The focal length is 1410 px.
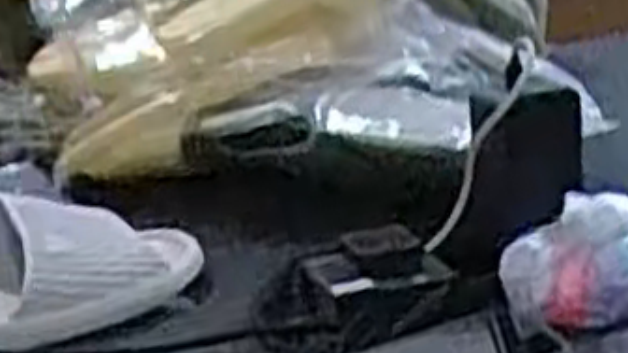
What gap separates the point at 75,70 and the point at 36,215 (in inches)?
11.59

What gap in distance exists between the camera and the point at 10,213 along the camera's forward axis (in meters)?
0.936

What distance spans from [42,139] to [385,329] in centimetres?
56.9

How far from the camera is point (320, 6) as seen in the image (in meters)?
1.121

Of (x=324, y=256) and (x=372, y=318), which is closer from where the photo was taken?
(x=372, y=318)

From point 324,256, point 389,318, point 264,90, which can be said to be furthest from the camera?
point 264,90

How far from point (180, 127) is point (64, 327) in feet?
0.971

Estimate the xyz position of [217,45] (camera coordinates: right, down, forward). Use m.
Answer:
(-0.074, -0.101, 1.080)

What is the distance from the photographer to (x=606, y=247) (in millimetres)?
825

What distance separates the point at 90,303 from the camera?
87.9cm

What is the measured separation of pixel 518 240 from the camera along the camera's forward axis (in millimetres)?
830

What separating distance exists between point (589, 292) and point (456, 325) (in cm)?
8.9

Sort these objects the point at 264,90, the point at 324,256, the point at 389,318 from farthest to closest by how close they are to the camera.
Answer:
the point at 264,90, the point at 324,256, the point at 389,318

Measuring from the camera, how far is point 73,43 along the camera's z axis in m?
1.188

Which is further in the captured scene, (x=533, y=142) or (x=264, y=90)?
(x=264, y=90)

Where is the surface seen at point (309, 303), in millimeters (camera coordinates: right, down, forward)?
(-3, 76, 847)

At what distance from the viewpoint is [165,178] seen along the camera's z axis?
116.8cm

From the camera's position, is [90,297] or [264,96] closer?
[90,297]

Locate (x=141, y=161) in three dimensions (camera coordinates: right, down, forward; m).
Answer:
(-0.143, -0.012, 1.163)

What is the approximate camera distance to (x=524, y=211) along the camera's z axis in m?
0.884

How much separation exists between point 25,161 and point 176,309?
0.445 meters

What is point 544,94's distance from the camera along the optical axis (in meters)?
0.831
